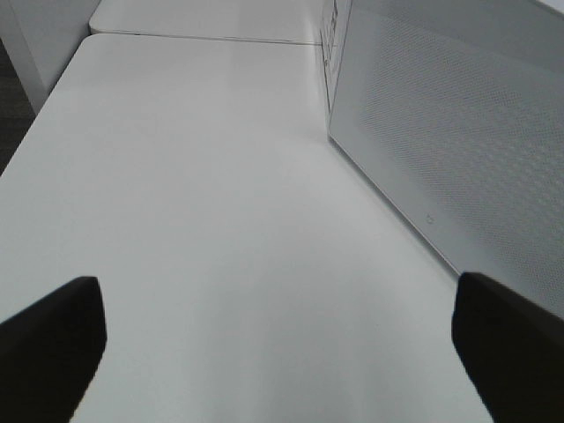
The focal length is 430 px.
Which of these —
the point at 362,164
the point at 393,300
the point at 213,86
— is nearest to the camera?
the point at 393,300

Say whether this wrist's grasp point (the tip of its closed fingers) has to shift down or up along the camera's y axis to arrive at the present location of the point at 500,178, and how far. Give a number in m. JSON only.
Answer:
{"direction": "up", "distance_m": 0.042}

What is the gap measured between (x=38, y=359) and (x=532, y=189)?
0.307m

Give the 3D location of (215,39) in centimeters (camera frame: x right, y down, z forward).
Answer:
(-9.7, -22.9, 65.3)

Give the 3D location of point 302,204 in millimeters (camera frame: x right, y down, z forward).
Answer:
(23, 13, 447)

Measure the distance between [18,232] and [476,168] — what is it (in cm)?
40.7

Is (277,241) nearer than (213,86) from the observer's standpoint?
Yes

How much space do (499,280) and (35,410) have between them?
0.348 metres

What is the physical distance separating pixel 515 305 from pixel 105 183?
0.431 meters

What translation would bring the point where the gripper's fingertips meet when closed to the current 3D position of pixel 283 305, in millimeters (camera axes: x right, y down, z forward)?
(3, 64, 249)

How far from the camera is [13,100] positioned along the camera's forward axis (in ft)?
5.170

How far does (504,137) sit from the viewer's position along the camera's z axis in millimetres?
307

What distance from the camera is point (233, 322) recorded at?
358mm

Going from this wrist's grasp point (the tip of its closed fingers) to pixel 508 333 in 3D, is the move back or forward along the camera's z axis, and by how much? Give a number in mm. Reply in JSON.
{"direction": "back", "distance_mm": 24}

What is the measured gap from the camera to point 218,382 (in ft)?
1.065

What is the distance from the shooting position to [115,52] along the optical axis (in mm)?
623

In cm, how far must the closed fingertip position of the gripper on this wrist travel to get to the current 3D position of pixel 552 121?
23.8

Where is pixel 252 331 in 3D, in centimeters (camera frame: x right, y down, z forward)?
(-2.3, 11.3, 35.3)

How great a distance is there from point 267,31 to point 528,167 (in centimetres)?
48.4

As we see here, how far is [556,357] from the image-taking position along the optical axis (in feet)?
0.269

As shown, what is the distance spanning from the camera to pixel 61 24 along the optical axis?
60.2 centimetres

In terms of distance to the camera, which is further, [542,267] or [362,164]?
[362,164]

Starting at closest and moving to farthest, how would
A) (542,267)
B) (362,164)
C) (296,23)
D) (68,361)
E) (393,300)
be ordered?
(68,361) → (542,267) → (393,300) → (362,164) → (296,23)

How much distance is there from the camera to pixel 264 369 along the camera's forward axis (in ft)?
1.091

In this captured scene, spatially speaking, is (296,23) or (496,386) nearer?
(496,386)

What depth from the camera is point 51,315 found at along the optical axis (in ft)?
0.311

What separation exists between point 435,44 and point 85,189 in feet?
1.173
